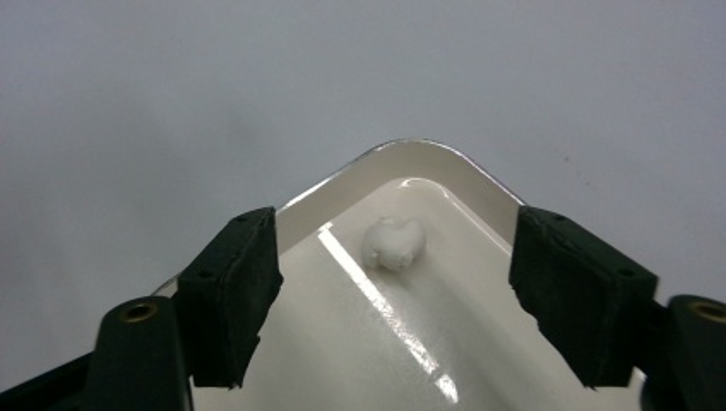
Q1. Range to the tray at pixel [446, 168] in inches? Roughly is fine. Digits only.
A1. 6

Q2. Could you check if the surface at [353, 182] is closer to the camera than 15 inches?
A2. Yep.

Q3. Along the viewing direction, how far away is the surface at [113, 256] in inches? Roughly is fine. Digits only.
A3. 6

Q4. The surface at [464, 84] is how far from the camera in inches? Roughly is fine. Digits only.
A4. 8

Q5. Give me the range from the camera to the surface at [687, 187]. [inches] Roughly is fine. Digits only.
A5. 6

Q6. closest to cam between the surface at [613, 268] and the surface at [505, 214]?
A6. surface at [613, 268]

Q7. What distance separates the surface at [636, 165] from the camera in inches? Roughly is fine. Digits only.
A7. 7

